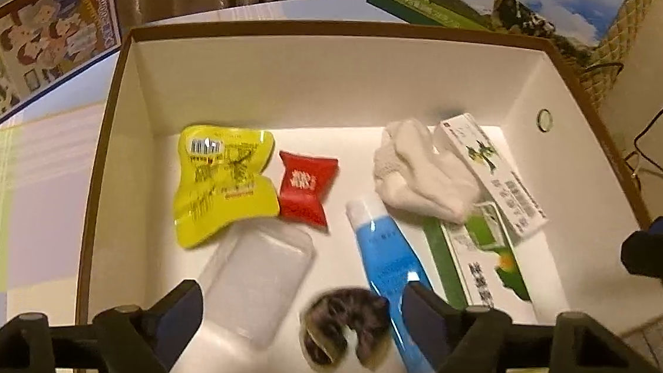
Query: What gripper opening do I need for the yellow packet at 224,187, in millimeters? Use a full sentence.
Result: The true width of the yellow packet at 224,187 is 74 mm.
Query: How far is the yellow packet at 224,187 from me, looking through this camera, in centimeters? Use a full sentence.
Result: In camera coordinates, the yellow packet at 224,187 has a depth of 32.5 cm.
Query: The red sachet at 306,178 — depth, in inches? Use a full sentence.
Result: The red sachet at 306,178 has a depth from the camera of 13.0 in.
